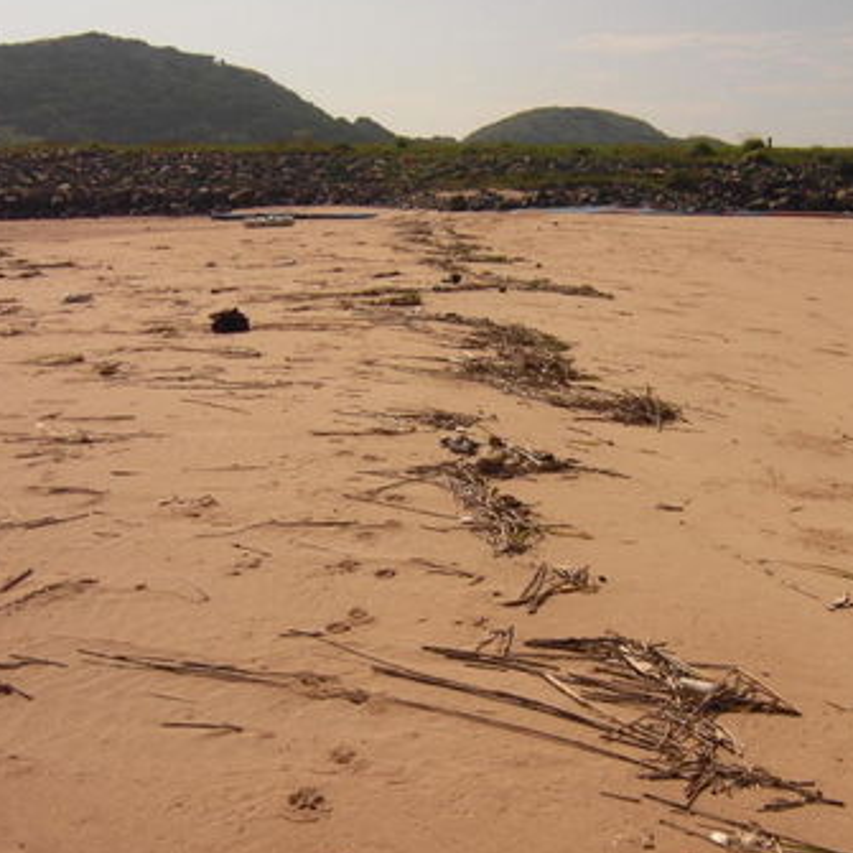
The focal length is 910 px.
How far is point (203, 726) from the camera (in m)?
3.078
